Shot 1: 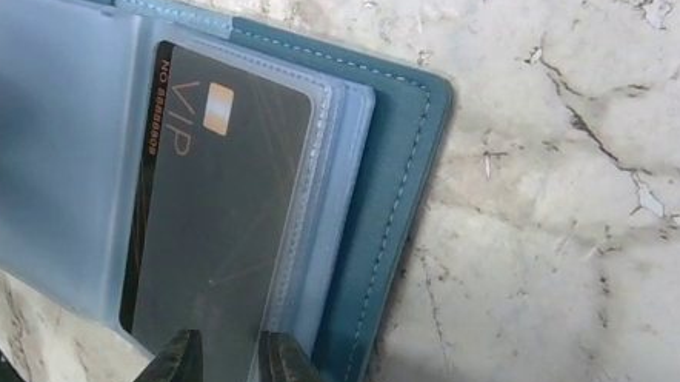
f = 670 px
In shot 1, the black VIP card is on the left.
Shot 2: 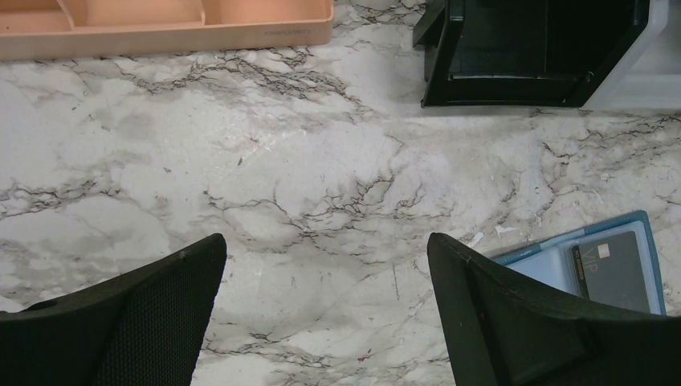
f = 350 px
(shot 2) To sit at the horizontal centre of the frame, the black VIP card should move left.
